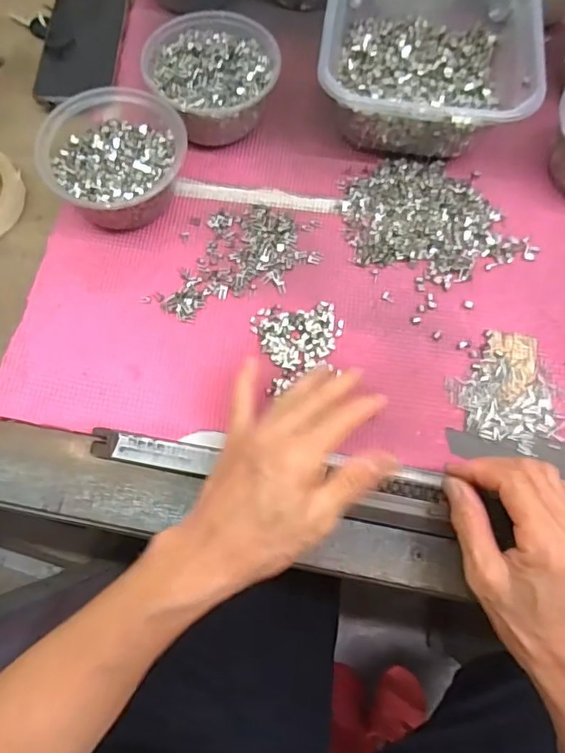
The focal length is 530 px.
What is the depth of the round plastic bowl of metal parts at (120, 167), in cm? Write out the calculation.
Edge pixels: (34, 158), (185, 158)
Physical size: about 12.5 cm
Apparent size = 185 - 34 = 151 px
Distance from the camera = focal length * physical size / apparent size = 530 * 12.5 / 151 = 43.9 cm
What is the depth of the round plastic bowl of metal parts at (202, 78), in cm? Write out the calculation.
Edge pixels: (141, 71), (280, 71)
Physical size: about 12.4 cm
Apparent size = 280 - 141 = 139 px
Distance from the camera = focal length * physical size / apparent size = 530 * 12.4 / 139 = 47.3 cm
